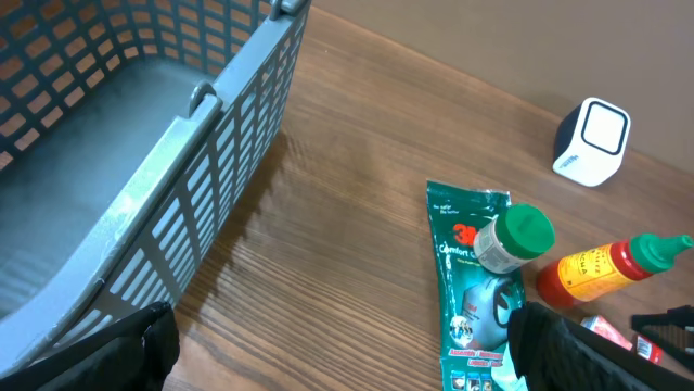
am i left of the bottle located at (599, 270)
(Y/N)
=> Y
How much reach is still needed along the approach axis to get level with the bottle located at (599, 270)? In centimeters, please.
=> 25.4 cm.
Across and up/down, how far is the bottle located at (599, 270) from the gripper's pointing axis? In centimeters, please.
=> 29.0 cm to the right; 18.3 cm down.
